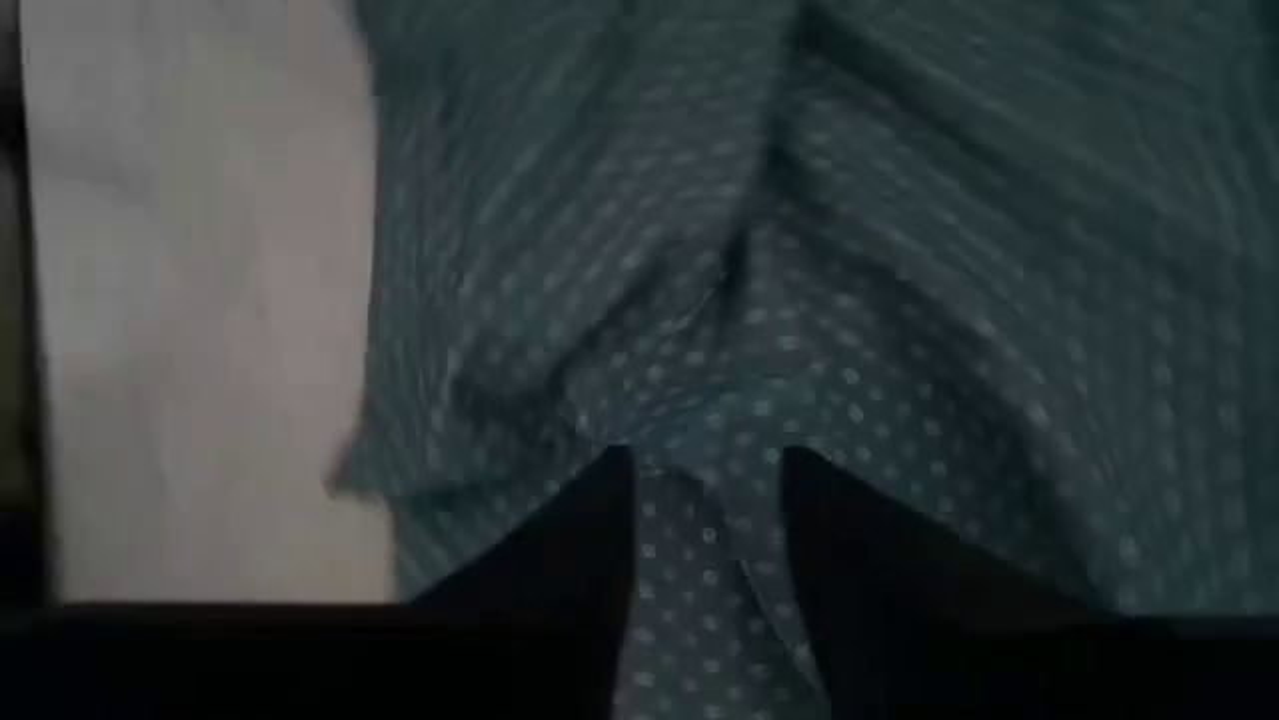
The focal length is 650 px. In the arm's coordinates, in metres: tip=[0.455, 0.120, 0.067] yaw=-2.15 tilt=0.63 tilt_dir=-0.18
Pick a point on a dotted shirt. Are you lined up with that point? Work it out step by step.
Dotted shirt: at (860, 229)
Spot straight below the gripper: (744, 485)
Offset right in the image ≈ 0.032 m
Offset up in the image ≈ 0.064 m
Image right, in the arm's axes = (cos(yaw), sin(yaw)) = (cos(-2.15), sin(-2.15)) = (-0.547, -0.837)
Image up, in the arm's axes = (-sin(yaw), cos(yaw)) = (0.837, -0.547)
Move = offset right × image right + offset up × image up = 0.032 × (-0.547, -0.837) + 0.064 × (0.837, -0.547) = (0.036, -0.062) m
Goal = tip + move = (0.455, 0.120) + (0.036, -0.062) = (0.491, 0.058) m
Length of the move = √(0.036² + (-0.062)²) = 0.072 m
Lined up (within 0.02 m)? 0.072 ≥ 0.02, so no
